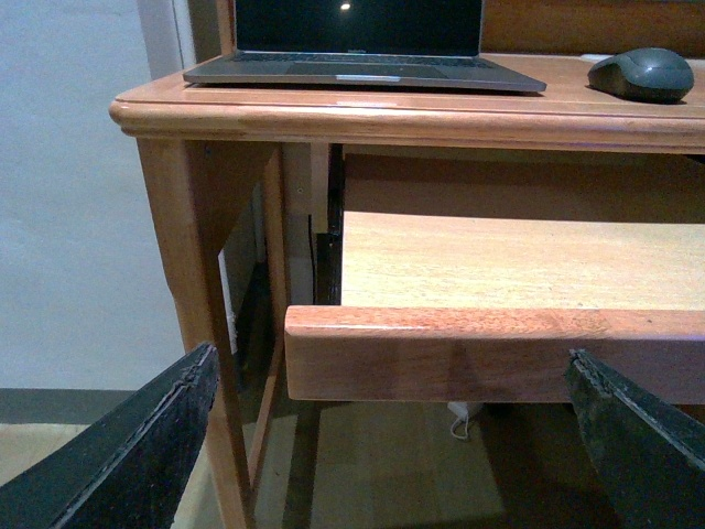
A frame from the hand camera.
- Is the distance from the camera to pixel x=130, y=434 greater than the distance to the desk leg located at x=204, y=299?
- No.
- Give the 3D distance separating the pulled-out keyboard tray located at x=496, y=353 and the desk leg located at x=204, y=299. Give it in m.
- 0.283 m.
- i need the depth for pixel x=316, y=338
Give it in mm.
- 201 mm.
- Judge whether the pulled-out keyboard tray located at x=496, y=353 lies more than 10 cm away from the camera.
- Yes.
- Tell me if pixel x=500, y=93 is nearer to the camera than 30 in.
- Yes.
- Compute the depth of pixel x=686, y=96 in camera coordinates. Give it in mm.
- 388 mm.
